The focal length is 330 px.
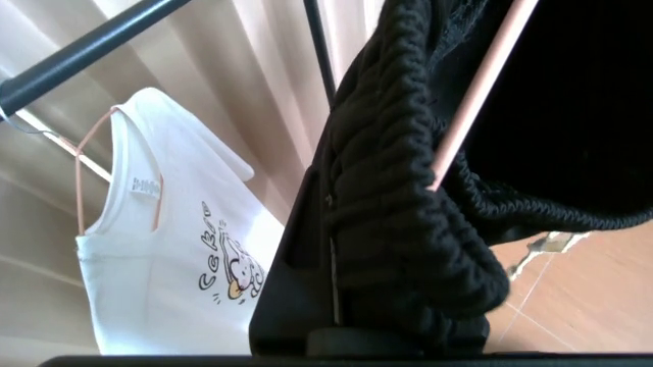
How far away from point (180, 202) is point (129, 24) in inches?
11.67

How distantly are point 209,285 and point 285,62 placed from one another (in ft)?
1.813

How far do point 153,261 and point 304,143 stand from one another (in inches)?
27.06

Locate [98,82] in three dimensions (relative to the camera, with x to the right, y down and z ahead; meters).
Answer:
(-0.367, -0.167, 0.543)

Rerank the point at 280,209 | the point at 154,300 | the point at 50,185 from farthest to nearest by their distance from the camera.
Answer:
the point at 280,209
the point at 50,185
the point at 154,300

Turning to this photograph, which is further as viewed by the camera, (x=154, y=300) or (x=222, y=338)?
(x=222, y=338)

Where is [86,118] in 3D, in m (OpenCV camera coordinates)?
(-0.398, -0.109, 0.558)

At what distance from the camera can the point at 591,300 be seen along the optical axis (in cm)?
112.6

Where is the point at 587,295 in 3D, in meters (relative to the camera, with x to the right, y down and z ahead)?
(0.930, 0.393, 1.136)

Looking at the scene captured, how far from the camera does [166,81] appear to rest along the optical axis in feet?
2.069

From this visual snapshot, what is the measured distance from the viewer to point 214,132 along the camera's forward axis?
0.790m

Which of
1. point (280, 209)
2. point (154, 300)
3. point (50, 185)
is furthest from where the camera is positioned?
point (280, 209)

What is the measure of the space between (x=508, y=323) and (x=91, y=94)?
135.3 centimetres

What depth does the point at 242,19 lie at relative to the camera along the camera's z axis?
2.179ft

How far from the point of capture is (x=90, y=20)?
495mm

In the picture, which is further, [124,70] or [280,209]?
[280,209]

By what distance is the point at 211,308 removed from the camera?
1.865ft

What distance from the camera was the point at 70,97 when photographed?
526mm

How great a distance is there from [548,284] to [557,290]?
31 millimetres

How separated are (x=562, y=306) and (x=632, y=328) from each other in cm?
18.9

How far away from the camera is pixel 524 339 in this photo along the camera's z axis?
109.9cm

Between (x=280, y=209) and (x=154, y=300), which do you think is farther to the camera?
(x=280, y=209)

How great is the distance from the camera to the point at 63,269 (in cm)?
66.1
